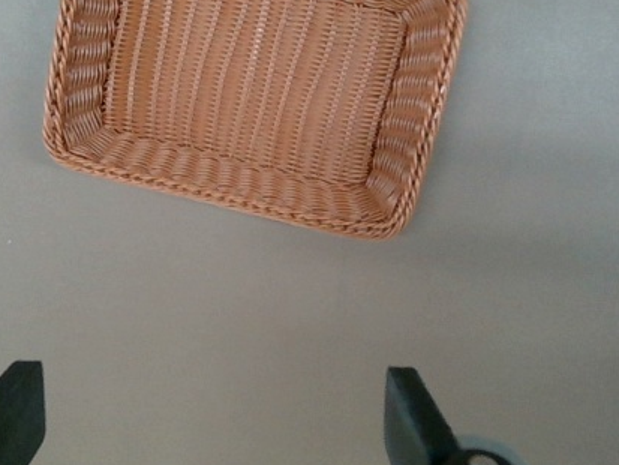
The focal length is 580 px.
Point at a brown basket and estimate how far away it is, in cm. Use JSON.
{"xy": [249, 66], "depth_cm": 56.6}
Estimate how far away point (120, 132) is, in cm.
58.2
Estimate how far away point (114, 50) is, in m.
0.566
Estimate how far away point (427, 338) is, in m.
0.618
